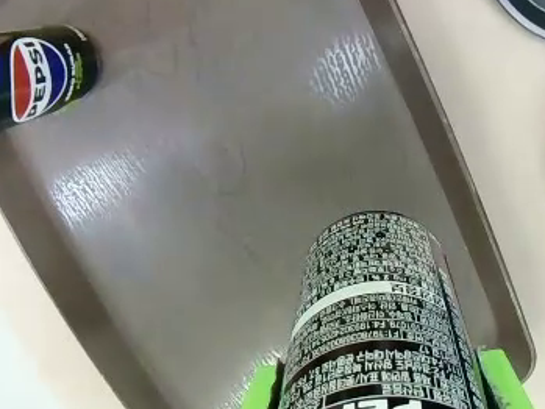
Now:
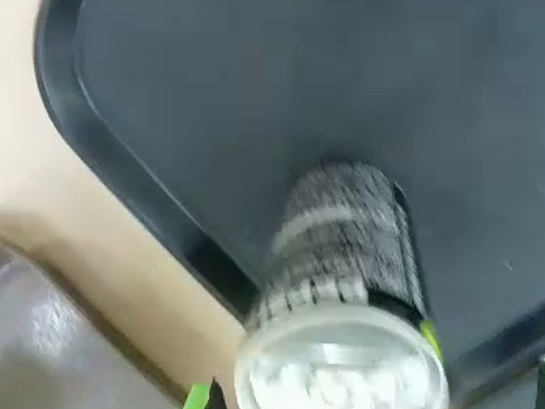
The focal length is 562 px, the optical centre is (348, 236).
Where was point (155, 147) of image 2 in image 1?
out of view
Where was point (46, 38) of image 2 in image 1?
out of view
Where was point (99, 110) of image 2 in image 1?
out of view
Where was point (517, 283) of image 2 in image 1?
out of view
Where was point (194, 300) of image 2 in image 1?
out of view
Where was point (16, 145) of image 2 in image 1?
out of view
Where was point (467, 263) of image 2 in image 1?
out of view
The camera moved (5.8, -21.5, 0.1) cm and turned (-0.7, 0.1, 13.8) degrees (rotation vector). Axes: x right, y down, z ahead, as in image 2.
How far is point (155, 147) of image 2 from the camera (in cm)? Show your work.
Same point in image 1: out of view, so can't triangulate
Depth ≈ 22.4 cm
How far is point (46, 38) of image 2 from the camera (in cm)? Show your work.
Same point in image 1: out of view, so can't triangulate
Depth ≈ 19.7 cm
